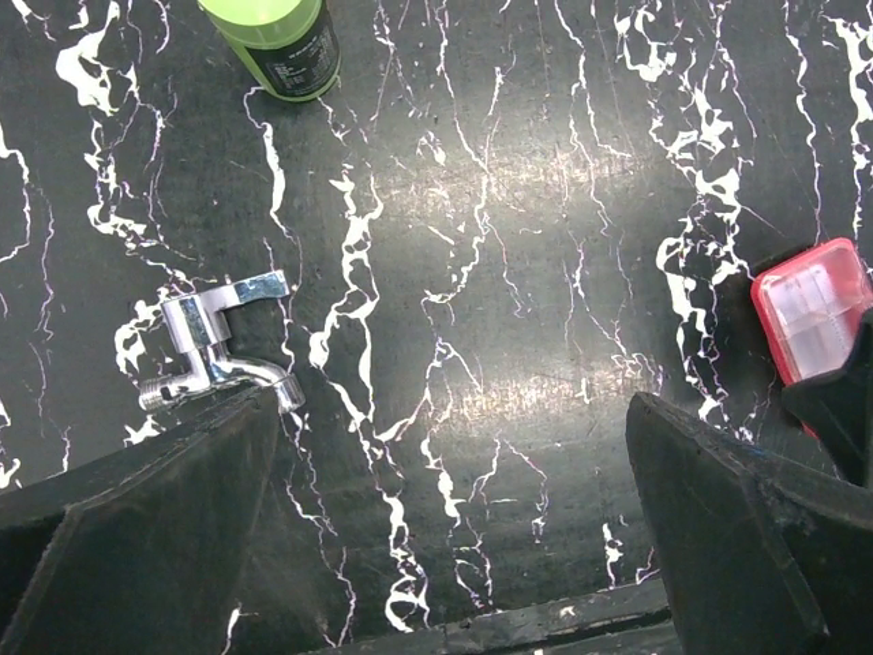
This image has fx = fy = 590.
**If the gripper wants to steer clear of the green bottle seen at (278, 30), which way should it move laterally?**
right

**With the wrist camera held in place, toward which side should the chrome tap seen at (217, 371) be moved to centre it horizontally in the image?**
right

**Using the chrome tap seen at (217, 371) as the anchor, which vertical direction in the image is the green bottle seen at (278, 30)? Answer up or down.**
up

